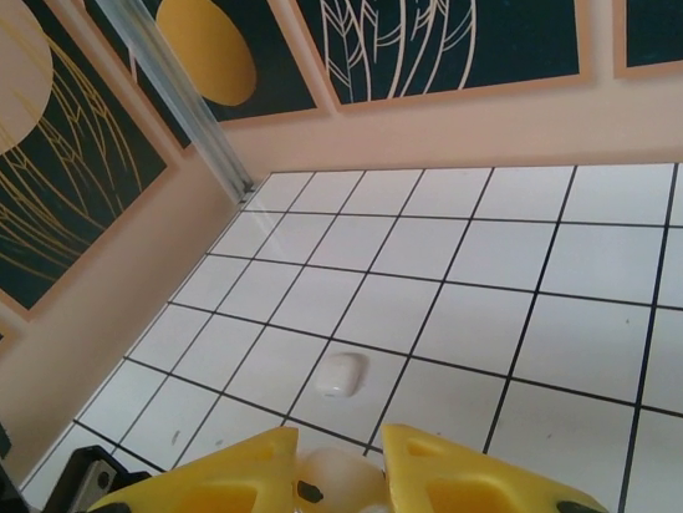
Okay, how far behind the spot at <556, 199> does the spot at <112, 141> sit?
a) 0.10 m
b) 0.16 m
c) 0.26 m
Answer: b)
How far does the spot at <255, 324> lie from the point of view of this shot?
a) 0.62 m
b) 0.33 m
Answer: a)
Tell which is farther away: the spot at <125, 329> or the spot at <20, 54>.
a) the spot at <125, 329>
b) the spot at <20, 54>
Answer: a)
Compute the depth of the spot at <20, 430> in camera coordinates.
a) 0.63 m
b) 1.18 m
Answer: a)
